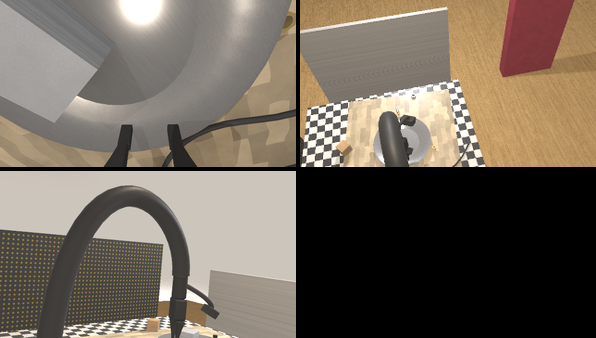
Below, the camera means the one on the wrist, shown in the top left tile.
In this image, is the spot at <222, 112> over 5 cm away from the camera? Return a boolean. true
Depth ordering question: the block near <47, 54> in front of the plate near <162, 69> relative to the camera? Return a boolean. true
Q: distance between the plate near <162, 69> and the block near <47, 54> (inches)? Approximately 3.2 in.
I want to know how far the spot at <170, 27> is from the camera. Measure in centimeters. 10.5 cm or so.
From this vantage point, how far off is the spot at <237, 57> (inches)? Roughly 4.1 in from the viewpoint.
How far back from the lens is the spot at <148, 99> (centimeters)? Roughly 13.7 cm from the viewpoint.
